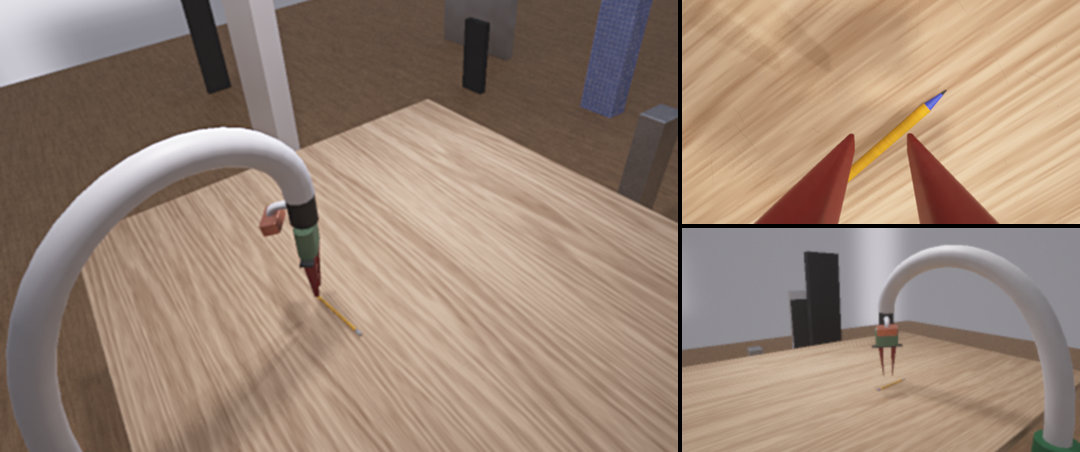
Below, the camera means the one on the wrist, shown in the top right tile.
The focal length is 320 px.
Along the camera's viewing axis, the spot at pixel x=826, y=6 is 19.5cm out.
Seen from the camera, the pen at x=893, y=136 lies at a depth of 20.4cm.
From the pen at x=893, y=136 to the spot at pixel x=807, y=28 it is 8.6cm.
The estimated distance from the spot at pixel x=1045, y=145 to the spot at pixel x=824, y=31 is 16.0cm.
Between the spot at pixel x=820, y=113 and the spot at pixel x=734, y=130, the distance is 6.0cm.
